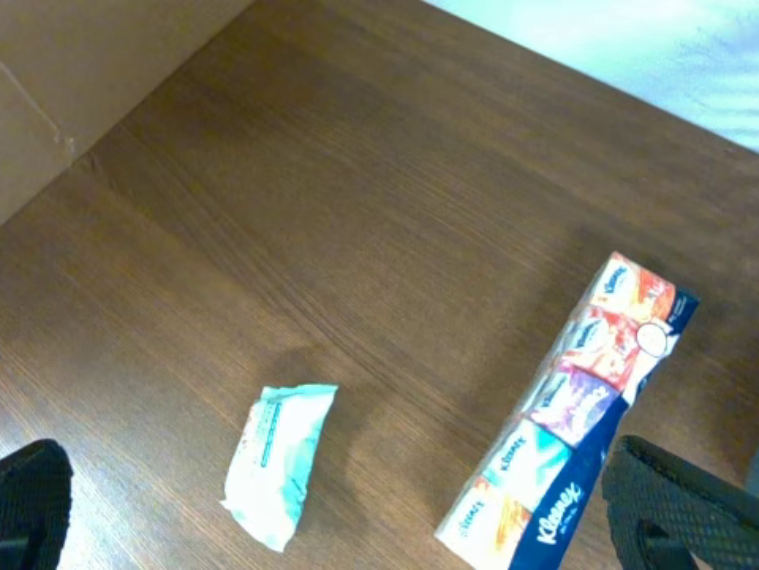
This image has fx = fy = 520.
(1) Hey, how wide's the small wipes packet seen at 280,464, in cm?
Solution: Looks like 6.1 cm.
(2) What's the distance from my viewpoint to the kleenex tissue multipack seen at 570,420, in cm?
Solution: Maybe 36.6 cm.
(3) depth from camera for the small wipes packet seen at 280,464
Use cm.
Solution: The depth is 38.6 cm.
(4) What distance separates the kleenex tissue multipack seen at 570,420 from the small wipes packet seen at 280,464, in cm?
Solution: I'd say 21.4 cm.
